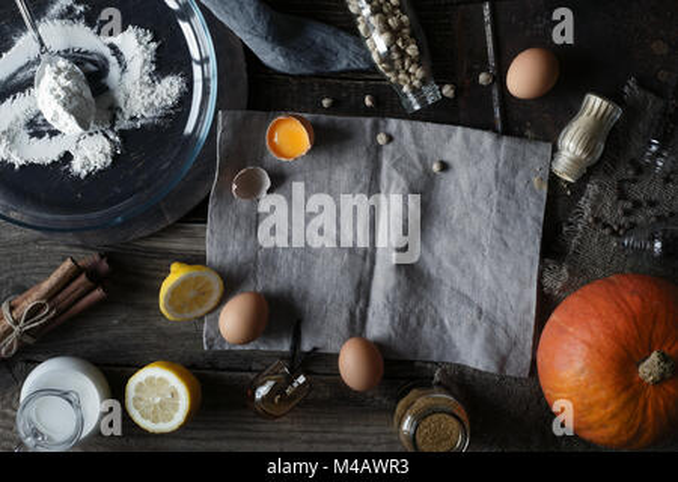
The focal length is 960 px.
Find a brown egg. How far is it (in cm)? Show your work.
Pixel: (244, 318)
Endpoints: (226, 341), (261, 295)
Span in the image = sqrt((261 - 226)**2 + (341 - 295)**2) = 58 px
True span ~ 5.4 cm
Distance from the camera = focal length * true span / span in the image = 960 * 5.4 / 58 = 89.4 cm
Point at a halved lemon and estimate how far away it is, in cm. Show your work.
Pixel: (161, 396)
Endpoints: (127, 410), (199, 383)
Span in the image = sqrt((199 - 127)**2 + (410 - 383)**2) = 77 px
True span ~ 7.3 cm
Distance from the camera = focal length * true span / span in the image = 960 * 7.3 / 77 = 91.0 cm
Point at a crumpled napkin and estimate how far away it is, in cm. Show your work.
Pixel: (368, 280)
Endpoints: (211, 214), (537, 262)
Span in the image = sqrt((537 - 211)**2 + (262 - 214)**2) = 330 px
True span ~ 32.5 cm
Distance from the camera = focal length * true span / span in the image = 960 * 32.5 / 330 = 94.5 cm
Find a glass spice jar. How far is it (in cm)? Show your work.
Pixel: (431, 420)
Endpoints: (398, 402), (467, 440)
Span in the image = sqrt((467 - 398)**2 + (440 - 402)**2) = 79 px
True span ~ 7.4 cm
Distance from the camera = focal length * true span / span in the image = 960 * 7.4 / 79 = 89.9 cm
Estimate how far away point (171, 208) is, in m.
0.941
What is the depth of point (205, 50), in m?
0.940
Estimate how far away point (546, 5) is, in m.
0.946
